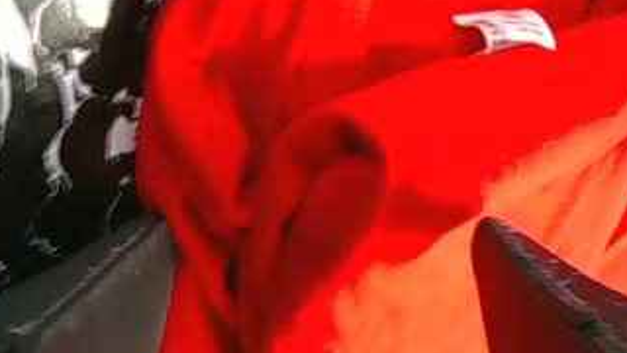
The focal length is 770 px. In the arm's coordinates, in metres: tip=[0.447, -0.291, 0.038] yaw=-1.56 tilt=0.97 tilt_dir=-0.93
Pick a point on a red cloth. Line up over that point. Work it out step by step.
Red cloth: at (330, 132)
Spot straight below the gripper: (316, 239)
Error right in the picture ~ 0.003 m
Error up in the picture ~ 0.021 m
Picture right, in the arm's axes = (cos(yaw), sin(yaw)) = (cos(-1.56), sin(-1.56)) = (0.011, -1.000)
Picture up, in the arm's axes = (-sin(yaw), cos(yaw)) = (1.000, 0.011)
Move = error right * picture right + error up * picture up = 0.003 * (0.011, -1.000) + 0.021 * (1.000, 0.011) = (0.021, -0.003) m
Goal = tip + move = (0.447, -0.291) + (0.021, -0.003) = (0.468, -0.294) m
Distance to move = sqrt(0.021**2 + (-0.003)**2) = 0.021 m
Already lined up (within 0.02 m)? 0.021 >= 0.02, so no
